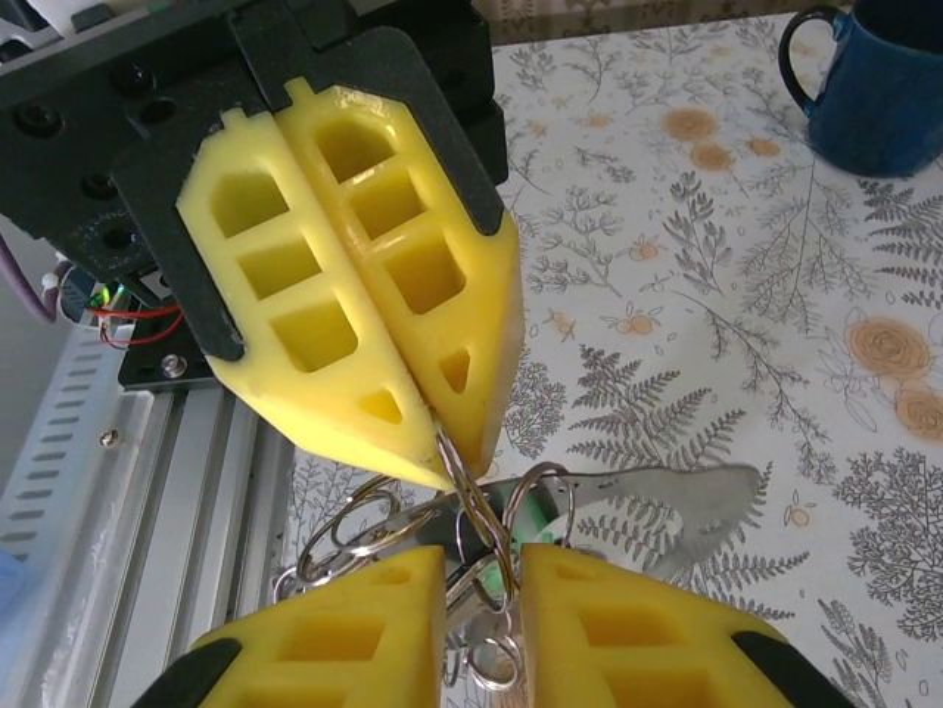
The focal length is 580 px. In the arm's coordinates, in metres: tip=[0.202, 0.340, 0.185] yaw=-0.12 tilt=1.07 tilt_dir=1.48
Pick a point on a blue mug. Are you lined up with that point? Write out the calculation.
Blue mug: pixel (870, 89)
Where the gripper would land if it went straight down: (506, 687)
Offset right in the image: about 0.231 m
Offset up in the image: about 0.297 m
Image right, in the arm's axes = (cos(yaw), sin(yaw)) = (cos(-0.12), sin(-0.12)) = (0.993, -0.120)
Image up, in the arm's axes = (-sin(yaw), cos(yaw)) = (0.120, 0.993)
Move = offset right * image right + offset up * image up = 0.231 * (0.993, -0.120) + 0.297 * (0.120, 0.993) = (0.265, 0.267) m
New position = tip + move = (0.202, 0.340) + (0.265, 0.267) = (0.467, 0.607) m
Distance to move = sqrt(0.265^2 + 0.267^2) = 0.376 m
Lined up (within 0.02 m)? 0.376 >= 0.02, so no
